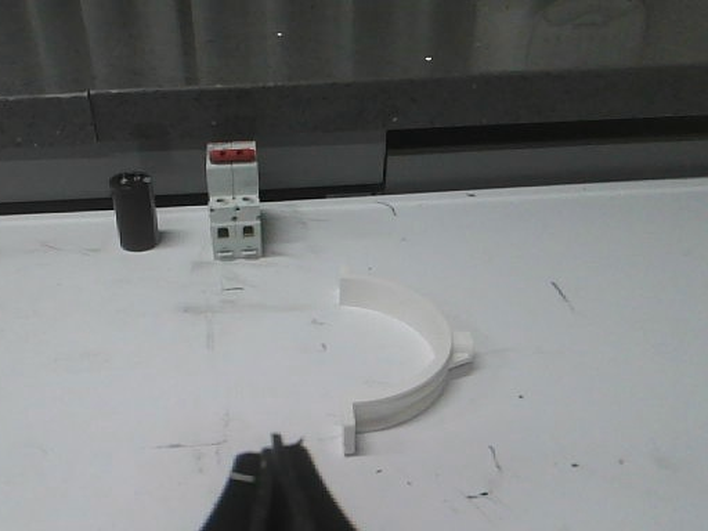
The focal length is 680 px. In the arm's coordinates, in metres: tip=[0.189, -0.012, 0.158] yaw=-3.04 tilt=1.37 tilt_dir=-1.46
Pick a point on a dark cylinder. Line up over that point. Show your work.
Dark cylinder: at (130, 187)
Going straight down, the gripper lands: below the picture
Offset right in the picture ≈ -0.100 m
Offset up in the picture ≈ 0.369 m
Picture right, in the arm's axes = (cos(yaw), sin(yaw)) = (cos(-3.04), sin(-3.04)) = (-0.995, -0.101)
Picture up, in the arm's axes = (-sin(yaw), cos(yaw)) = (0.101, -0.995)
Move = offset right × picture right + offset up × picture up = -0.100 × (-0.995, -0.101) + 0.369 × (0.101, -0.995) = (0.137, -0.357) m
Goal = tip + move = (0.189, -0.012) + (0.137, -0.357) = (0.326, -0.369) m
Distance to move = √(0.137² + (-0.357)²) = 0.382 m
Lined up to begin with (within 0.02 m)? 0.382 ≥ 0.02, so no
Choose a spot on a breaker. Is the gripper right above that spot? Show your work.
Breaker: at (231, 162)
Going straight down, the gripper lands: below the picture
Offset right in the picture ≈ -0.029 m
Offset up in the picture ≈ 0.368 m
Picture right, in the arm's axes = (cos(yaw), sin(yaw)) = (cos(-3.04), sin(-3.04)) = (-0.995, -0.101)
Picture up, in the arm's axes = (-sin(yaw), cos(yaw)) = (0.101, -0.995)
Move = offset right × picture right + offset up × picture up = -0.029 × (-0.995, -0.101) + 0.368 × (0.101, -0.995) = (0.066, -0.363) m
Goal = tip + move = (0.189, -0.012) + (0.066, -0.363) = (0.255, -0.375) m
Distance to move = √(0.066² + (-0.363)²) = 0.369 m
Lined up (within 0.02 m)? 0.369 ≥ 0.02, so no
